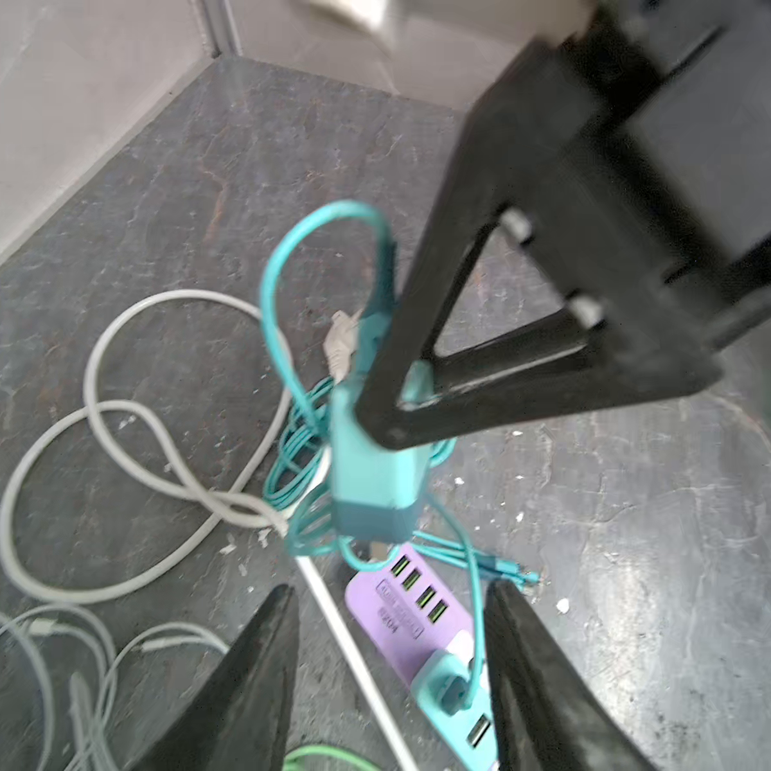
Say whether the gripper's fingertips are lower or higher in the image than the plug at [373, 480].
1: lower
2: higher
1
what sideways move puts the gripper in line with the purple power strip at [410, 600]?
1.3 centimetres right
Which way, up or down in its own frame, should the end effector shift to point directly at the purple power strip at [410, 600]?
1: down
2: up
1
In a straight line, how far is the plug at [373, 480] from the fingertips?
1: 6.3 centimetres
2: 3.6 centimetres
2
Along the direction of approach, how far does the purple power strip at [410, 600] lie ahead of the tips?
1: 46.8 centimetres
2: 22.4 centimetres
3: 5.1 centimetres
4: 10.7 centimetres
4
